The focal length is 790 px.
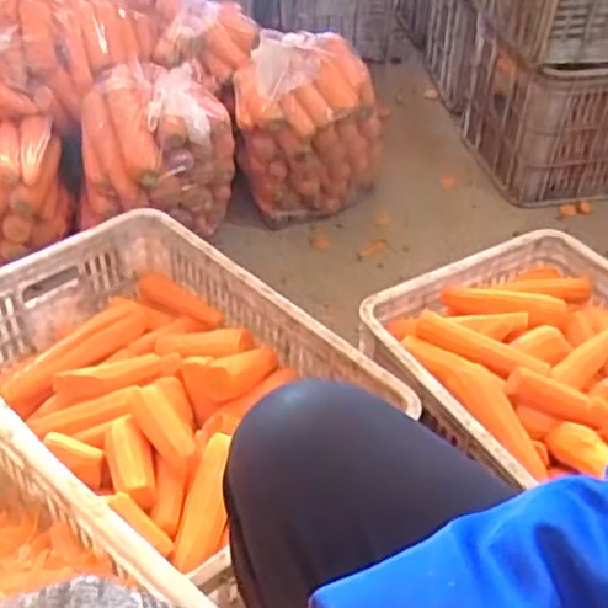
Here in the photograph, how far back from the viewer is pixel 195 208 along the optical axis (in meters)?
1.43

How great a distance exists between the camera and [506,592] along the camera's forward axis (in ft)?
1.10

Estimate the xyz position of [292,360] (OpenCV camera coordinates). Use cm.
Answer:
(-1.5, 7.1, 96.9)

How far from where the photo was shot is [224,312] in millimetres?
1045

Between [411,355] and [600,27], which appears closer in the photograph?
[411,355]

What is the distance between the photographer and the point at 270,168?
1.48 meters

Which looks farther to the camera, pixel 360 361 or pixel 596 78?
pixel 596 78

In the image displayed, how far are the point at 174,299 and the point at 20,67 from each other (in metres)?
0.62

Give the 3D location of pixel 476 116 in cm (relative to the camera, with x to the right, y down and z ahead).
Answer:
(37.8, -40.6, 179.4)

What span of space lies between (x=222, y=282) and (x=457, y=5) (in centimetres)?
109.8

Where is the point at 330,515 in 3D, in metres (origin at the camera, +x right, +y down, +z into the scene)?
(0.016, 0.135, 0.493)

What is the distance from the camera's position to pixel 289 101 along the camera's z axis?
140.0cm

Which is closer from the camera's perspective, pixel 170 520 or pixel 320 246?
pixel 170 520

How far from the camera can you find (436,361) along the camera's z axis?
889mm

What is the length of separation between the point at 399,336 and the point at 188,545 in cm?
34.9

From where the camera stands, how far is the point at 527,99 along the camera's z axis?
1491mm

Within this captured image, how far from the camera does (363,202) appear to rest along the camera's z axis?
1612 millimetres

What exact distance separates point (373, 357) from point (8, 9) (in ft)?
3.31

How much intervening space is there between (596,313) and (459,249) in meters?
0.56

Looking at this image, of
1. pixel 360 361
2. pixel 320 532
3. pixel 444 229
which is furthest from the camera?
pixel 444 229

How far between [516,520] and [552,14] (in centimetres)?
116.2

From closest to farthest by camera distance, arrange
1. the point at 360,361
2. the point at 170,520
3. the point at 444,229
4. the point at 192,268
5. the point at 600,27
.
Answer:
1. the point at 170,520
2. the point at 360,361
3. the point at 192,268
4. the point at 600,27
5. the point at 444,229

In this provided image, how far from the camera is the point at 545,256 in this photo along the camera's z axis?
3.552 feet
